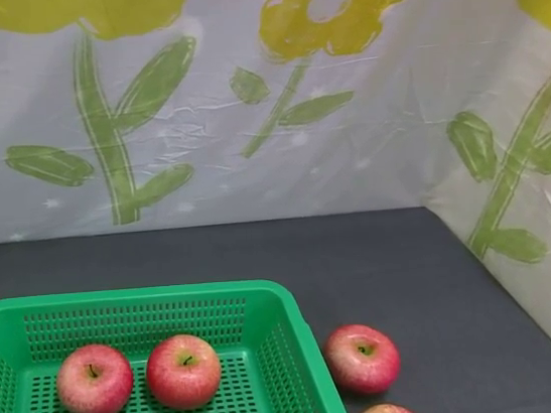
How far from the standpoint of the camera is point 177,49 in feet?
1.68

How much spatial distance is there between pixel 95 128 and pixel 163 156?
0.373 ft

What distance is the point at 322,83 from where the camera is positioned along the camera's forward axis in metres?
0.62

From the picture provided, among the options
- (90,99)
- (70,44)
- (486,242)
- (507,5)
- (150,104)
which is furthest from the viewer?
(486,242)

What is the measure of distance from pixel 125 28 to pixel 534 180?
1.755ft

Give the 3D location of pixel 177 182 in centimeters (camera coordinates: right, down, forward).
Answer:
(-13.4, -3.7, 66.3)

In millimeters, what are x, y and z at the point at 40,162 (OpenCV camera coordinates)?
(-284, -59, 548)

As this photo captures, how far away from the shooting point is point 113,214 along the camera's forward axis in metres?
0.69

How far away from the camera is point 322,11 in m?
0.54

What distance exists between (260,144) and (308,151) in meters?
0.08

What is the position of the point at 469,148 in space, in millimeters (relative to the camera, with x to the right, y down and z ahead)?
(276, -95, 782)

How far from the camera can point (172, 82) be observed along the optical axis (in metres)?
0.54

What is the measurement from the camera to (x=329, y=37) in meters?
0.57

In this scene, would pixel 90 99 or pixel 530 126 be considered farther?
pixel 530 126

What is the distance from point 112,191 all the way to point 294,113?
274 mm

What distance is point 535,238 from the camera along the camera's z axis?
70.3 centimetres

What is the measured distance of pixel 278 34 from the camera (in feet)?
1.74

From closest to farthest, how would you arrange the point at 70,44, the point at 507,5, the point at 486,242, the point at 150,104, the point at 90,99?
1. the point at 70,44
2. the point at 90,99
3. the point at 150,104
4. the point at 507,5
5. the point at 486,242

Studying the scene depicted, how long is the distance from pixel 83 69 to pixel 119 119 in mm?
91

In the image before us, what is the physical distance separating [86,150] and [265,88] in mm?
235

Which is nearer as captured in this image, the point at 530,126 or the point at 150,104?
the point at 150,104

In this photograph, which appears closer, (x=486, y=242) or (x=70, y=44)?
(x=70, y=44)

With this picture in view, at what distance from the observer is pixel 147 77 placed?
516mm
